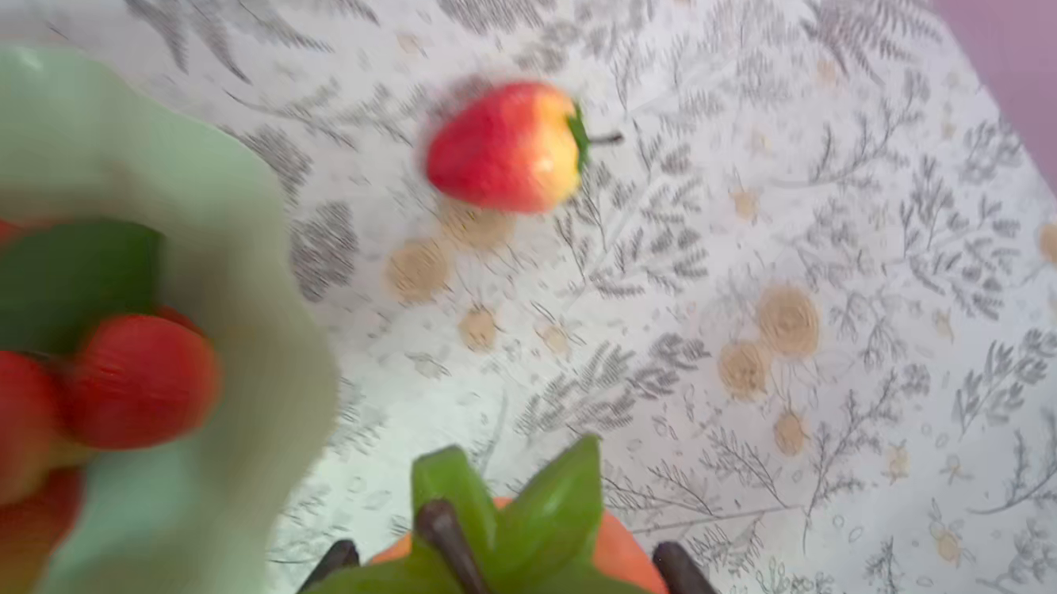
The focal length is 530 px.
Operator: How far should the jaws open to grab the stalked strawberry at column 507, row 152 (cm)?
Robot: 6.1cm.
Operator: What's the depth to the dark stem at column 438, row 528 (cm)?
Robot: 6.7cm.
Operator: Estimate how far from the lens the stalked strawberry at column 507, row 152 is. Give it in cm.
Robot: 23.1cm.
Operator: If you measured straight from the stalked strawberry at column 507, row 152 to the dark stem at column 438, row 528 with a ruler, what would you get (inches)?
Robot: 7.1in.
